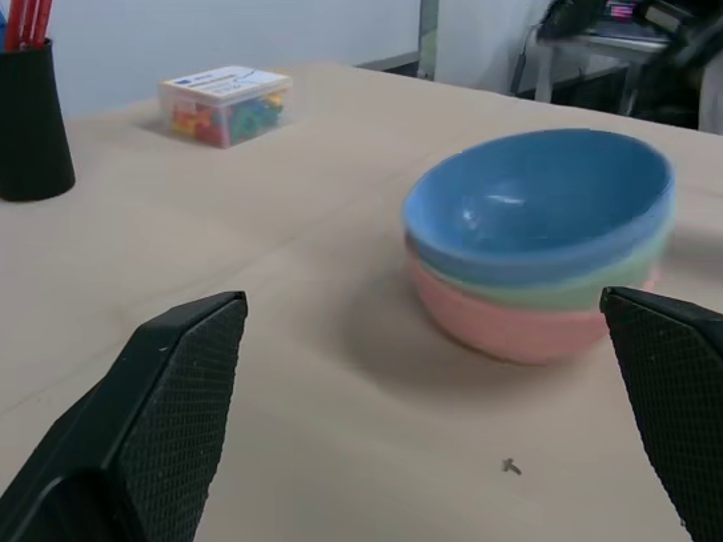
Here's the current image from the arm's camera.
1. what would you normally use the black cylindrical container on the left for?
it's normally used for holding pens and pencils.
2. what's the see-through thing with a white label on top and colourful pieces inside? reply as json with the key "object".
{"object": "plastic box"}
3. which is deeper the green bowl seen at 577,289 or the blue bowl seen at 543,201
blue bowl
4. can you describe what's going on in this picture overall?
a gripper's two dark textured fingers reach in over a pale tabletop, with a stack of colourful bowls off to the right. further back there's a clear plastic box of colourful bits and a black cup with red sticks poking out. some blurry dark equipment sits in the background at the top right.
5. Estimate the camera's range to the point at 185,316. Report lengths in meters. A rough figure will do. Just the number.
0.08
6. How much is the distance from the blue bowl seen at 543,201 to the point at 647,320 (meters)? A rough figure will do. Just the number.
0.25
